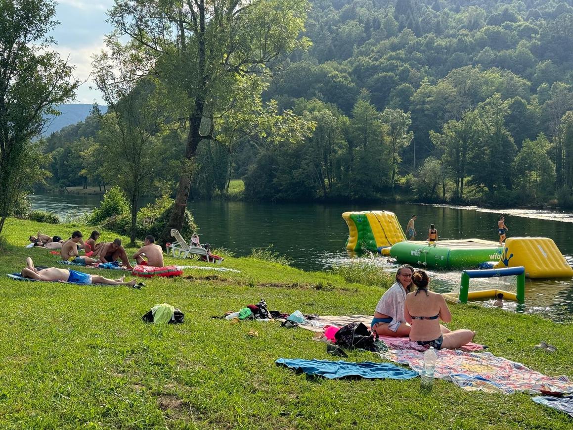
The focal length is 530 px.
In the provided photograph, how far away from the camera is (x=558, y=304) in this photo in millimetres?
17188

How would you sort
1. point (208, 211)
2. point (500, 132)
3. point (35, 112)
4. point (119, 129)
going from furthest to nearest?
point (500, 132)
point (208, 211)
point (119, 129)
point (35, 112)

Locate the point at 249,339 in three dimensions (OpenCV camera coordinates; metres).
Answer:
(-0.55, 1.87, 7.94)

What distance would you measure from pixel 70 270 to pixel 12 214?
23.6ft

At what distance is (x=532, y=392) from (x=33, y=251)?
16620 millimetres

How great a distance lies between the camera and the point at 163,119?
2592 cm

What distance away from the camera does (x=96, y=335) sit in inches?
295

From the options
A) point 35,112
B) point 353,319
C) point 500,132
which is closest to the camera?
point 353,319

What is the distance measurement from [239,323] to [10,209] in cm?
1096

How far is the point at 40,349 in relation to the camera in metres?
6.79

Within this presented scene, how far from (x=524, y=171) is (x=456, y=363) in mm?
74564

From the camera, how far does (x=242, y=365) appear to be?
6633 millimetres

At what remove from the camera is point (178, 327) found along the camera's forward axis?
328 inches

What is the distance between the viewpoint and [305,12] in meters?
28.5

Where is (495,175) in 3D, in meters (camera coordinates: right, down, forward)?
(30.23, -5.66, 76.75)

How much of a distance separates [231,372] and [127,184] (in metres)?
19.7

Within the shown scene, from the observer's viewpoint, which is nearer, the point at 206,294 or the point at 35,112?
the point at 206,294

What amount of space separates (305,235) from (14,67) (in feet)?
85.2

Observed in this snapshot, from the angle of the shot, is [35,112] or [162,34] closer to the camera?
[35,112]

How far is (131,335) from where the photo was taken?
24.5ft

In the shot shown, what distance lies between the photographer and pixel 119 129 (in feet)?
80.6

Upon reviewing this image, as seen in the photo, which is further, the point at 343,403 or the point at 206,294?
the point at 206,294

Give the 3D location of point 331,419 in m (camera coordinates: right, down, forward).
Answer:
(0.45, 2.06, 5.34)
